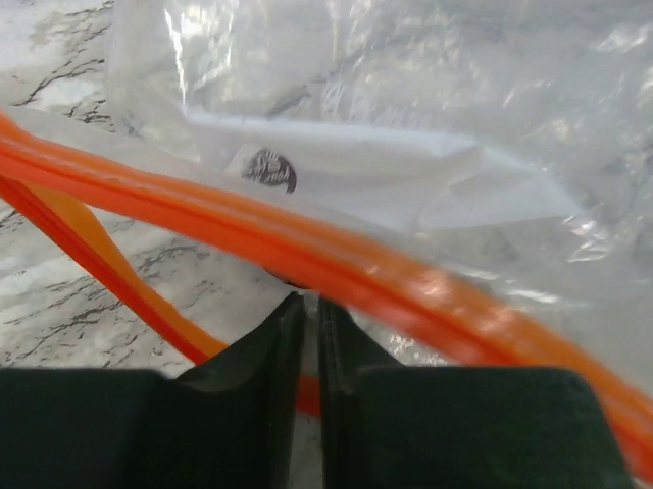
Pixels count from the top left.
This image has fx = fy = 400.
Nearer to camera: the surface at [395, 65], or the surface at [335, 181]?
surface at [335, 181]

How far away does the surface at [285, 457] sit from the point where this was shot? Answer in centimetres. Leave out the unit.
10.1

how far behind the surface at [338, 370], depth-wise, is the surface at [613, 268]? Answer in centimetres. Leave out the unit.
11.6

